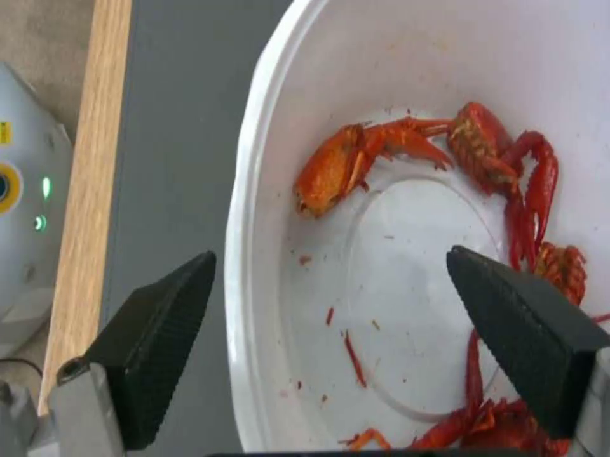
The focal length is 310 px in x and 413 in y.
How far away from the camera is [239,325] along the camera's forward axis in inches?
3.75

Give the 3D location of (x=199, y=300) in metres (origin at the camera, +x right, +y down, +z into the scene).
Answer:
(-0.038, 0.019, 0.110)

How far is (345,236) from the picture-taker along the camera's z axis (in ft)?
0.63

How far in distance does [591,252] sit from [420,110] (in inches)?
4.79

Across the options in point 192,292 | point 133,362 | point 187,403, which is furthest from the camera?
point 187,403

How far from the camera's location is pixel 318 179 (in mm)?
166

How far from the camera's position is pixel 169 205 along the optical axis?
0.18 metres

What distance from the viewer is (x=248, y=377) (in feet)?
0.31

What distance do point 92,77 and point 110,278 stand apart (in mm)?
94

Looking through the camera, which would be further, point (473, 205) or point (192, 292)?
point (473, 205)

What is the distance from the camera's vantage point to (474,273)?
0.11 m

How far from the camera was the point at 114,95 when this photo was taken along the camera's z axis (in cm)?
18.5

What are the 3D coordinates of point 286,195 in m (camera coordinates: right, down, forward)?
(-0.010, -0.014, 0.163)

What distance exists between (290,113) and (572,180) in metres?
0.18

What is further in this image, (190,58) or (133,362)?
(190,58)

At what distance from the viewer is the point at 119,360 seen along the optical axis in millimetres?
73

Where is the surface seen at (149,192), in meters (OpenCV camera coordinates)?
(-0.090, -0.017, 0.176)

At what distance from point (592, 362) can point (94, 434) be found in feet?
0.38

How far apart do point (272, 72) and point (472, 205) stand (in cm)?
16.9

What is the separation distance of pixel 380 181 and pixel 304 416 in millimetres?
114

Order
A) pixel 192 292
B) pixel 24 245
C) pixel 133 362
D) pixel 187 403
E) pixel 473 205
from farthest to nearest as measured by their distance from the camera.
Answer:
pixel 24 245, pixel 473 205, pixel 187 403, pixel 192 292, pixel 133 362

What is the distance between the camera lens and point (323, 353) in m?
0.18

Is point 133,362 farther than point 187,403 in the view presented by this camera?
No
